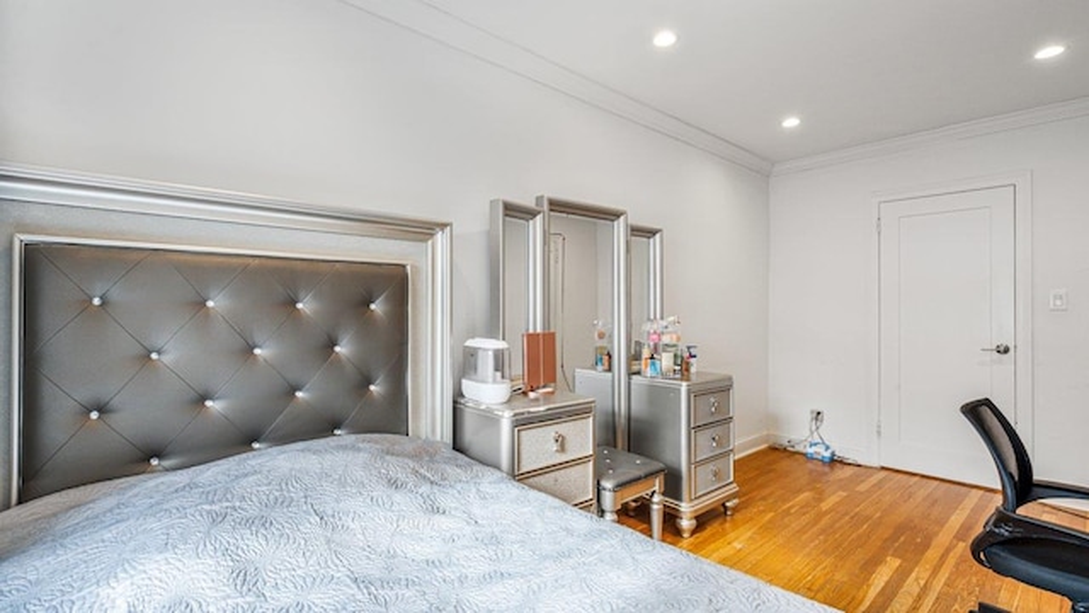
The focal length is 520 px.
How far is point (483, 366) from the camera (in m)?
2.162
